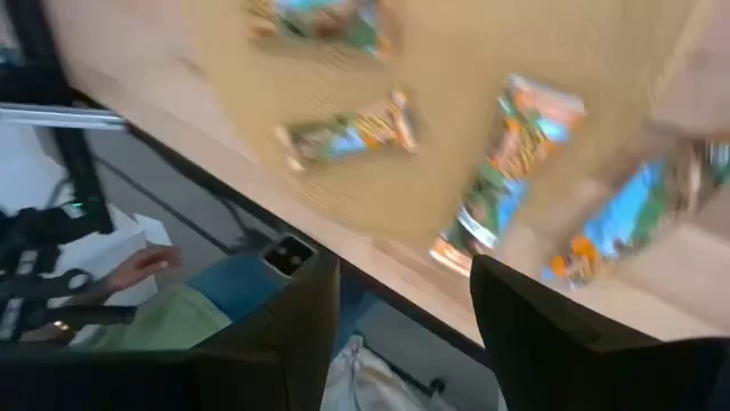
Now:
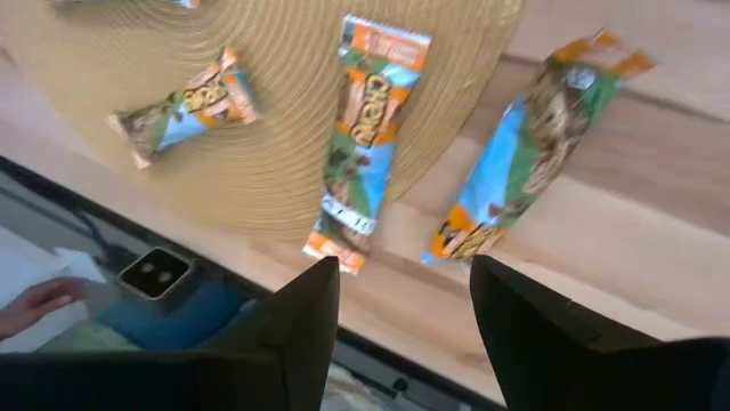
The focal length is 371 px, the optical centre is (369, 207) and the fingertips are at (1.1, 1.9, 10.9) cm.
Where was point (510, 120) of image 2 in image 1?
[644, 175]
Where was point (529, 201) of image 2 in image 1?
[652, 242]
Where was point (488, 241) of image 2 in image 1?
[606, 268]
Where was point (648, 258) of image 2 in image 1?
out of view
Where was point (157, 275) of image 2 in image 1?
[291, 258]
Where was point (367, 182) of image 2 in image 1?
[502, 207]
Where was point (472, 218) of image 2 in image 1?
[596, 249]
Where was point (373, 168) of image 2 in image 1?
[510, 197]
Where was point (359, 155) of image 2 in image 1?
[502, 186]
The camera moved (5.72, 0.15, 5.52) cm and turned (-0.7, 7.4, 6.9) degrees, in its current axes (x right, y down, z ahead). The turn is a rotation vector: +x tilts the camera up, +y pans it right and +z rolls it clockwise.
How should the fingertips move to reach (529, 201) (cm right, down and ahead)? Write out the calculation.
Match in image 1: (652, 242)
Lens distortion: small
Corrected for the turn = (652, 242) rotated by (0.7, -7.4, -6.9) degrees = (584, 206)
Shift in x = 584 - 529 = 55 px
Pixels from centre = 584 - 369 = 215 px
Depth = (focal length * move right - pixels from centre * move ahead) / shift = (371 * 5.72 - 215 * 5.52) / 55 = (2122.12 - 1186.8) / 55 = 935.32 / 55 = 17.0 cm
Right of the camera = (x - centre x) * depth / focal length = (529 - 369) * 17.0 / 371 = 7.3 cm
Down from the camera = (y - centre y) * depth / focal length = (201 - 207) * 17.0 / 371 = -0.3 cm
Offset = (right, down, depth) - fingertips = (7.3, -0.3, 17.0) - (1.1, 1.9, 10.9) = (6.2, -2.2, 6.1) cm
If I closed now, would that point be between the fingertips? no
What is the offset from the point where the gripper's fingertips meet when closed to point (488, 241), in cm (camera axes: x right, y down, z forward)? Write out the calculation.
Match in image 1: (606, 268)
Lens distortion: small
Corrected for the turn = (606, 268) rotated by (0.7, -7.4, -6.9) degrees = (548, 235)
Shift in x = 548 - 488 = 60 px
Pixels from centre = 548 - 369 = 179 px
Depth = (focal length * move right - pixels from centre * move ahead) / shift = (371 * 5.72 - 179 * 5.52) / 60 = (2122.12 - 988.08) / 60 = 1134.04 / 60 = 18.9 cm
Right of the camera = (x - centre x) * depth / focal length = (488 - 369) * 18.9 / 371 = 6.1 cm
Down from the camera = (y - centre y) * depth / focal length = (241 - 207) * 18.9 / 371 = 1.7 cm
Offset = (right, down, depth) - fingertips = (6.1, 1.7, 18.9) - (1.1, 1.9, 10.9) = (5.0, -0.2, 8.0) cm
If I closed now, would that point be between the fingertips? no
